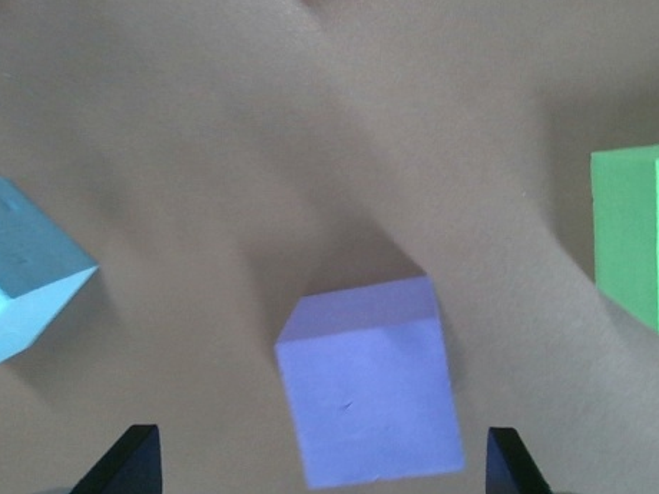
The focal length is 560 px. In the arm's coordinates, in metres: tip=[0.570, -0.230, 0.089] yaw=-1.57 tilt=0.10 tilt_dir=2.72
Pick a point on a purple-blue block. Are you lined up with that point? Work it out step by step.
Purple-blue block: pixel (361, 351)
Where the gripper would land: (334, 398)
Error right in the picture ≈ 0.010 m
Error up in the picture ≈ 0.018 m
Picture right, in the arm's axes = (cos(yaw), sin(yaw)) = (cos(-1.57), sin(-1.57)) = (0.001, -1.000)
Picture up, in the arm's axes = (-sin(yaw), cos(yaw)) = (1.000, 0.001)
Move = error right · picture right + error up · picture up = 0.010 · (0.001, -1.000) + 0.018 · (1.000, 0.001) = (0.018, -0.010) m
New position = tip + move = (0.570, -0.230) + (0.018, -0.010) = (0.588, -0.240) m
Distance to move = √(0.018² + (-0.010)²) = 0.021 m
Lined up (within 0.02 m)? 0.021 ≥ 0.02, so no
